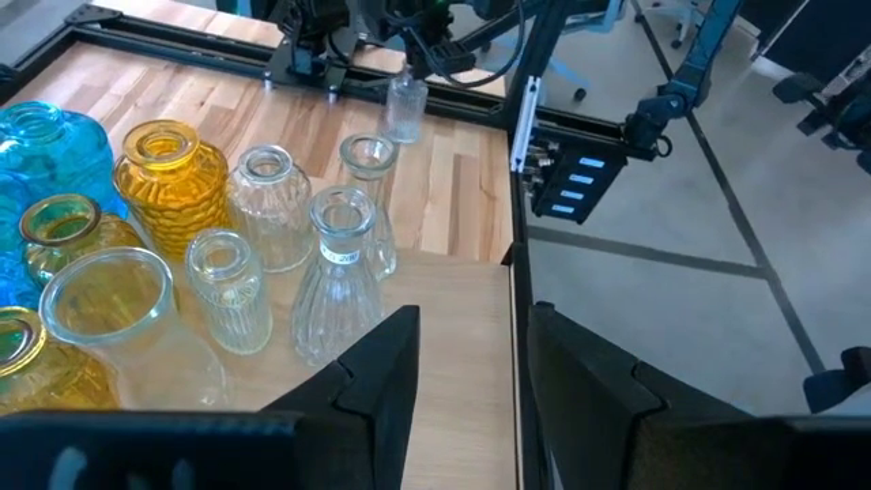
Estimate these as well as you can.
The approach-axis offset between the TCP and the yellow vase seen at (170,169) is 7.6 inches.
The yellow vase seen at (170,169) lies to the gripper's left.
